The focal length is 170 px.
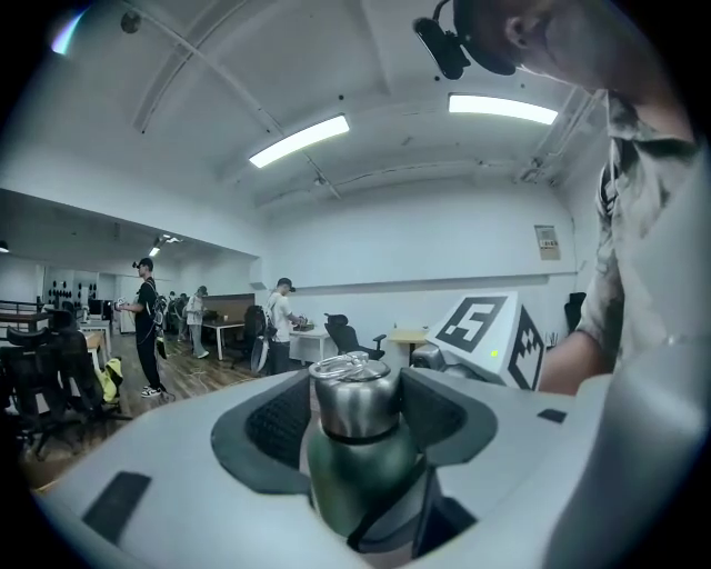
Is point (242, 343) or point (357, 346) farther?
point (242, 343)

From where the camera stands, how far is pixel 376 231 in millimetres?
2724

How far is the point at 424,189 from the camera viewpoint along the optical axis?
99.48 inches

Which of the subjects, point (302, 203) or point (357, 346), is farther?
point (302, 203)

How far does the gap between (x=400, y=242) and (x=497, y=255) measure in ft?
5.11

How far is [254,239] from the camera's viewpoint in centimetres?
311.8

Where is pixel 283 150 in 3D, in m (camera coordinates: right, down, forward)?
(-0.833, -1.579, 1.552)

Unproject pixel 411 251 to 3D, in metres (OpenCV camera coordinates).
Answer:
(0.877, -0.542, 2.531)

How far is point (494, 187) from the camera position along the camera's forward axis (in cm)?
216.0

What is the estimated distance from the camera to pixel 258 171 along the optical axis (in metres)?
2.40

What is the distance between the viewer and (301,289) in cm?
311.7

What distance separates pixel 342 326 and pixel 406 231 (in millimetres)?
1774

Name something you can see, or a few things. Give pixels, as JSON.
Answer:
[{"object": "lid", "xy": [352, 398]}]

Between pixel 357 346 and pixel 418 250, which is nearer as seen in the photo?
pixel 357 346

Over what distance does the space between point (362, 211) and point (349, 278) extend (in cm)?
121.2

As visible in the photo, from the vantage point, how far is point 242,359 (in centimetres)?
302.2

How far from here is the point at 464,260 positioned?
7.481 feet

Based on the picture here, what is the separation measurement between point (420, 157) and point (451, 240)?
1.38 m
